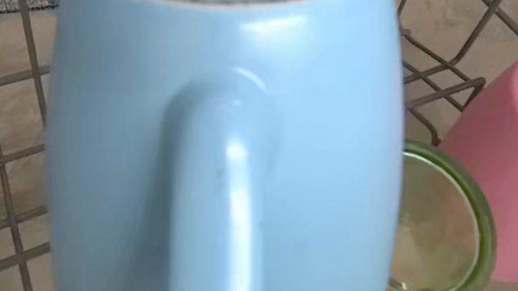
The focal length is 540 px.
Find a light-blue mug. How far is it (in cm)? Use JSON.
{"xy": [225, 115], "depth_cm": 7.4}
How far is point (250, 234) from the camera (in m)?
0.071
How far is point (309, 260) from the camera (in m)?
0.091
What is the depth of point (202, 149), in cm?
7.3
